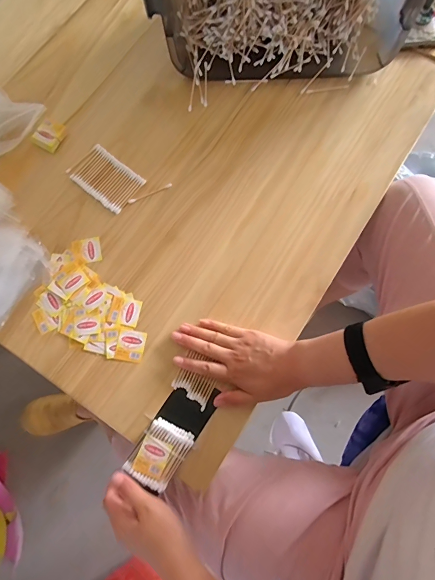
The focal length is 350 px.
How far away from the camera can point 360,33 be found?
0.598 m

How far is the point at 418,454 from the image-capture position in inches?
13.85

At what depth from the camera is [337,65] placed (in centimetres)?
58.9

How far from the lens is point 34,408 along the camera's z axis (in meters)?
0.886

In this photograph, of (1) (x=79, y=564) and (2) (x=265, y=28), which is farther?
(1) (x=79, y=564)

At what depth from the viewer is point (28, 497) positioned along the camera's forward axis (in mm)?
929

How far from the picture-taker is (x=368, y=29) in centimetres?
60.1

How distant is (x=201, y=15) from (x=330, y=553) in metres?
0.766

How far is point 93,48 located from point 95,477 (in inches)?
40.85

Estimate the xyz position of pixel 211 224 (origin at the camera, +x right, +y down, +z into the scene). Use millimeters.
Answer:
(-9, -102, 539)

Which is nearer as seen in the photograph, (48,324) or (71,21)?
(48,324)

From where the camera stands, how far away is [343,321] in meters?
0.930

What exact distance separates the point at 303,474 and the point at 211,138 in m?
0.523

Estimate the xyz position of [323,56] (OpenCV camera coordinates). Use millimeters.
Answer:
(179, -396, 592)

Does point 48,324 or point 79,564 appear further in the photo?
point 79,564

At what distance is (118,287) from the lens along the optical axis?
51.9cm

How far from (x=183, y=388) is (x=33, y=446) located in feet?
2.388

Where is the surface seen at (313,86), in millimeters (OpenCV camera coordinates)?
(163, -347, 594)

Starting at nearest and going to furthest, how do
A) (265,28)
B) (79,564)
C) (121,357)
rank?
(121,357)
(265,28)
(79,564)

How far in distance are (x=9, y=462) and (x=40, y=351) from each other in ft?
2.137

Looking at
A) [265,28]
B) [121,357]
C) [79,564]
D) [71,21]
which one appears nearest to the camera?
[121,357]

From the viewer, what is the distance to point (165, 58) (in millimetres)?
584

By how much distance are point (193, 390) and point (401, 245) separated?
0.362 m
